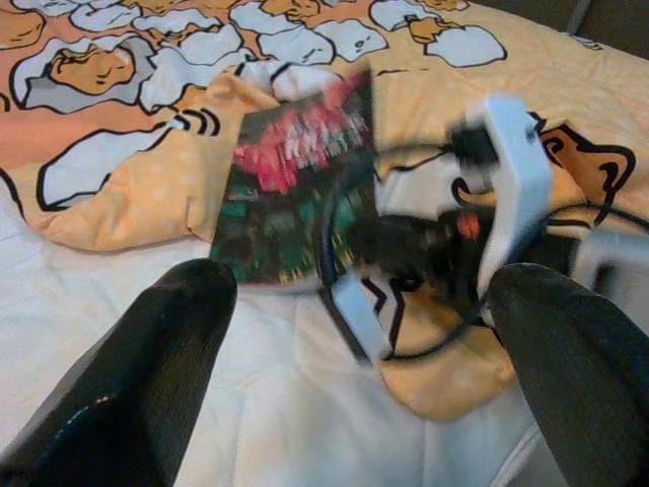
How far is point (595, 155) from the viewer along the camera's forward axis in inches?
12.28

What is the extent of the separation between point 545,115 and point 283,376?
280 millimetres

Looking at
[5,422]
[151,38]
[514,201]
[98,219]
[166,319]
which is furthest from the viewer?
[151,38]

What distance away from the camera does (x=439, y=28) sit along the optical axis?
640mm

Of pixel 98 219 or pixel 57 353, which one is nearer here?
pixel 57 353

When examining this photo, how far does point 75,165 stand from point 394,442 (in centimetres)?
36.2

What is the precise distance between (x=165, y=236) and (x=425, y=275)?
0.211 meters

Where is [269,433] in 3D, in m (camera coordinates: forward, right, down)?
(0.250, -0.037, 0.116)

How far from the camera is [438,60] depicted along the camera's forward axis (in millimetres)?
572

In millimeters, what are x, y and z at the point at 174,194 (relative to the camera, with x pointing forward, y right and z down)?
(331, -124, -40)

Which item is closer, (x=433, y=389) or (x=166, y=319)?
(x=166, y=319)

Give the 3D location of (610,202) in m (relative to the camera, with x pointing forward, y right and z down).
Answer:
(0.330, 0.226, -0.033)

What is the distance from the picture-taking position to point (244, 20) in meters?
0.642

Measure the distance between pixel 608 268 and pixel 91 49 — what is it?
2.090 feet

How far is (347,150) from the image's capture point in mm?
349

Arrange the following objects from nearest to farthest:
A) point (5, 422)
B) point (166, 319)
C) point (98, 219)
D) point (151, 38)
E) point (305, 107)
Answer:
point (166, 319)
point (5, 422)
point (98, 219)
point (305, 107)
point (151, 38)

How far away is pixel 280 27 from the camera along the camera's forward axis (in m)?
0.628

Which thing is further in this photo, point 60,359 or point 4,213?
point 4,213

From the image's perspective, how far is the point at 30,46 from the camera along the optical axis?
1.784ft

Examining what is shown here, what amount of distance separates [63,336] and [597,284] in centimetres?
31.8

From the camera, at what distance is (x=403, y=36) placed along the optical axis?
0.617 meters

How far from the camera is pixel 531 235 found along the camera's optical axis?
0.190 m

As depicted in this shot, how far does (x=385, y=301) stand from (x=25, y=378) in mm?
238
